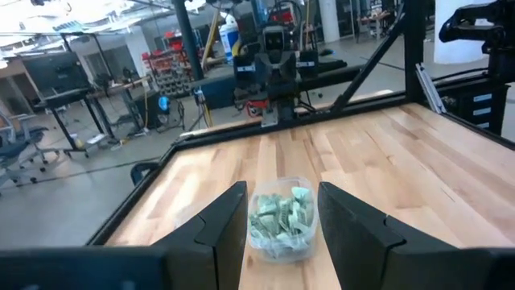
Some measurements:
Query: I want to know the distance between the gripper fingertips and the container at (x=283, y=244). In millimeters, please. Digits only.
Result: 225
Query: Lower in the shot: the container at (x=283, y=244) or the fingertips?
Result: the container at (x=283, y=244)
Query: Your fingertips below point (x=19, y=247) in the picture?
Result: no
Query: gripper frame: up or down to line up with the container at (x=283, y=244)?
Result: down
